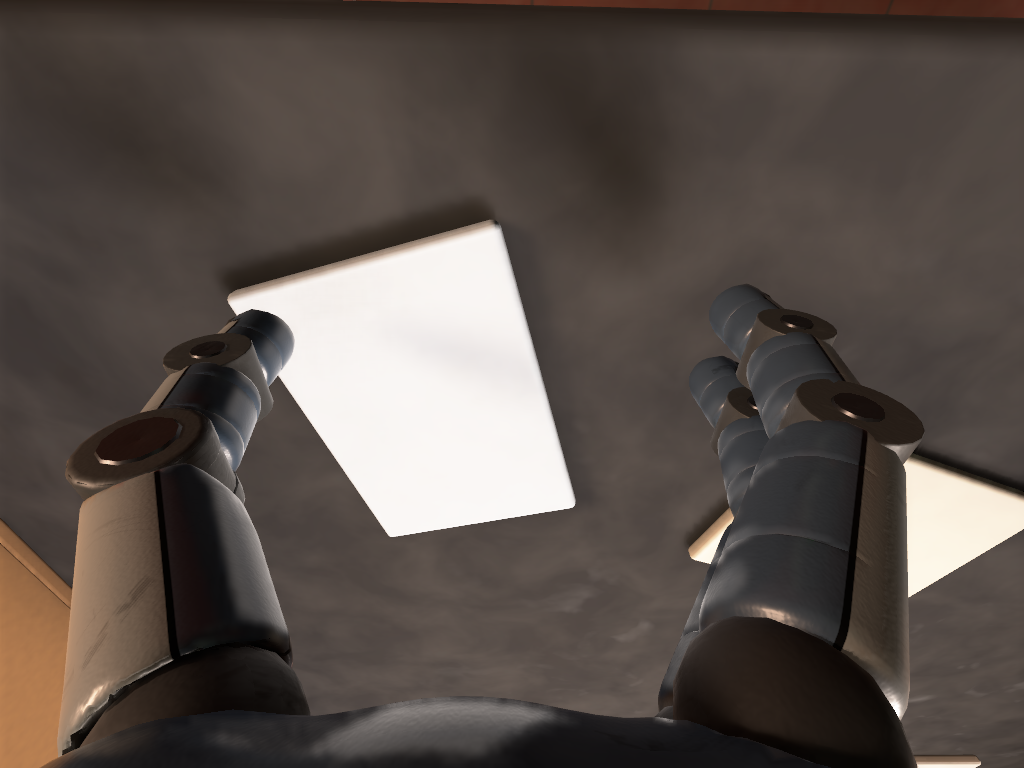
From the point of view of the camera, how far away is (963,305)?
6.10 inches

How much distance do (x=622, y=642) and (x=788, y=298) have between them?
25.9 centimetres

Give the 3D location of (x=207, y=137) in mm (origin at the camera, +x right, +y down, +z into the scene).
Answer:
(-91, -73, 128)

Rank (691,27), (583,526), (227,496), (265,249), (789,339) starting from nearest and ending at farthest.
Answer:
(227,496) < (789,339) < (691,27) < (265,249) < (583,526)

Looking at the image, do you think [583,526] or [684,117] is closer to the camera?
[684,117]

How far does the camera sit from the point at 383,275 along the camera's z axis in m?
0.14

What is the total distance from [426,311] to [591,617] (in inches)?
9.34

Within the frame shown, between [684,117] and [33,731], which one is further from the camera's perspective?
[33,731]

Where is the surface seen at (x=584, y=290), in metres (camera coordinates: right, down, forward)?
(0.026, -0.033, 0.154)

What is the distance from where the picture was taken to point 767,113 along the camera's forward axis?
123 millimetres

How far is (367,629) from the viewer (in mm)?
295

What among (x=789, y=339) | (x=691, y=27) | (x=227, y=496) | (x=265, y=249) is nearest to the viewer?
(x=227, y=496)

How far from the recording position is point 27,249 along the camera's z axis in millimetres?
148

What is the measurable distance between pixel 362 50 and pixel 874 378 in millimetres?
214

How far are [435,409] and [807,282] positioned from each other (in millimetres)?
145

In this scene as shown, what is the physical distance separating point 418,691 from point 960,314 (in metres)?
0.42

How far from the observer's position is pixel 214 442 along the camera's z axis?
0.258ft

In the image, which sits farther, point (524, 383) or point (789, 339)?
point (524, 383)

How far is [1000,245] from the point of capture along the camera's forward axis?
14.3cm

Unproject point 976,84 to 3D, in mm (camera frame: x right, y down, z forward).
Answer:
(128, -82, 118)

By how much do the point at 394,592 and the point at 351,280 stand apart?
20.7cm

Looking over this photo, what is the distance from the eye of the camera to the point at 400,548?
24.2 cm

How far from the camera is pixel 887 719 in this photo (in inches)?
1.39
